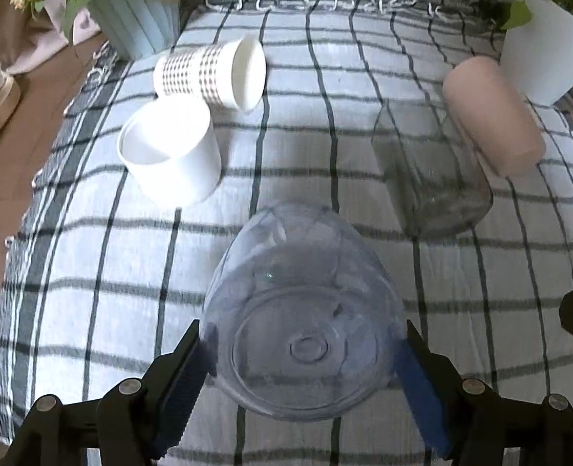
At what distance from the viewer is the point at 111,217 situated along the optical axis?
9.07 inches

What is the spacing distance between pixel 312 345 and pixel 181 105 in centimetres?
18.4

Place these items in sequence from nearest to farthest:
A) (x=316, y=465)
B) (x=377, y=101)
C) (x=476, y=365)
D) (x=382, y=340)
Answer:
(x=382, y=340) < (x=316, y=465) < (x=476, y=365) < (x=377, y=101)

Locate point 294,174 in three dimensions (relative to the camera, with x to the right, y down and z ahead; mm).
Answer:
(6, -46, 244)

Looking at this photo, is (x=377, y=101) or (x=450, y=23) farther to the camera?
(x=450, y=23)

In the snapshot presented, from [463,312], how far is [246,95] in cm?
25.9

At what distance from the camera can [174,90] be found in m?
0.256

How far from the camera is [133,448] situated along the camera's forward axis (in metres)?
0.049

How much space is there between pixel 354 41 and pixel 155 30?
253 mm

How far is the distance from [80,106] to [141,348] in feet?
0.985

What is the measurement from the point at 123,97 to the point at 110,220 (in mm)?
166

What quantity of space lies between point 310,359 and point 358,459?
11.9 centimetres

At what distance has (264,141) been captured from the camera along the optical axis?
0.260 m

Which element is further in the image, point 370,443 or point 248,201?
point 248,201

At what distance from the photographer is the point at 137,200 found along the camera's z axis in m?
0.237

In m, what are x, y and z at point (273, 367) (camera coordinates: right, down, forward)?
(-0.004, 0.042, 0.093)

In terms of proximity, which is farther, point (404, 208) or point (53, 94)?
point (53, 94)

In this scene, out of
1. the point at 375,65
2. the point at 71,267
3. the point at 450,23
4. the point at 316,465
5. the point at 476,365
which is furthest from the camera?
the point at 450,23

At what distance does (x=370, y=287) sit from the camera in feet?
0.313

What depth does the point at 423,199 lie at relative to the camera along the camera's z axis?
18.2 cm

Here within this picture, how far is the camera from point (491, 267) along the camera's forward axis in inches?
8.07

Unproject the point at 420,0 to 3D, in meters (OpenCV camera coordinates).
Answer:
(0.203, -0.368, 0.361)

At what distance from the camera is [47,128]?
299 millimetres
